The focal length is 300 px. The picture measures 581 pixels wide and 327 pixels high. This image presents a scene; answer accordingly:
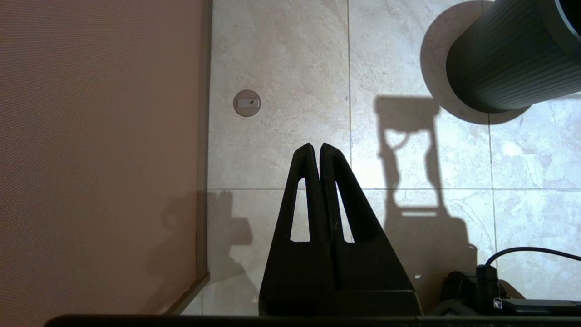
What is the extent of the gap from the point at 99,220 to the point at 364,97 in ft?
1.766

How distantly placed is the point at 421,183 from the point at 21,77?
641mm

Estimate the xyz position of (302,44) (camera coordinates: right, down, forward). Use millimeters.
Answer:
(31, -269, 652)

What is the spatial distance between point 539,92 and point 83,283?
2.274 ft

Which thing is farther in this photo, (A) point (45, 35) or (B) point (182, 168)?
(B) point (182, 168)

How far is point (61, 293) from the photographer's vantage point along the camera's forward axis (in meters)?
0.254

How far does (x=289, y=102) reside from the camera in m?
0.640

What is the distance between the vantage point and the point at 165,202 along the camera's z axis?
0.440 m

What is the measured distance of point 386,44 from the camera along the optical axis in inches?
25.93

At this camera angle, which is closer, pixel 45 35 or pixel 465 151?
pixel 45 35

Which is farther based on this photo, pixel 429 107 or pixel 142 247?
pixel 429 107

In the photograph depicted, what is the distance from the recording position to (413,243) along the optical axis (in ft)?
2.032

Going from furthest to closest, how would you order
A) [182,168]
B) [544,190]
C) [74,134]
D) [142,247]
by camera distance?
[544,190]
[182,168]
[142,247]
[74,134]

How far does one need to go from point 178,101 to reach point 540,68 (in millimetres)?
553

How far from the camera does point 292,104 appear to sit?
0.640 m

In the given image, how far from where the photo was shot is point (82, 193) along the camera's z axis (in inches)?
10.87

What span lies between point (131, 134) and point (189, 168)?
17.8 cm

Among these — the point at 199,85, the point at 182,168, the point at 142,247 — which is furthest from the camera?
the point at 199,85

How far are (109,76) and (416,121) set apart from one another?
572mm

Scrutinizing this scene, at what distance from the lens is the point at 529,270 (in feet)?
2.020

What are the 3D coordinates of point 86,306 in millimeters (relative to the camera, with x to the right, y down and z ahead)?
(-194, 134, 284)

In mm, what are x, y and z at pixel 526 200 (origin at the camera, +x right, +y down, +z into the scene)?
(512, 74, 628)

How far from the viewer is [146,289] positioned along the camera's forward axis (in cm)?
39.4
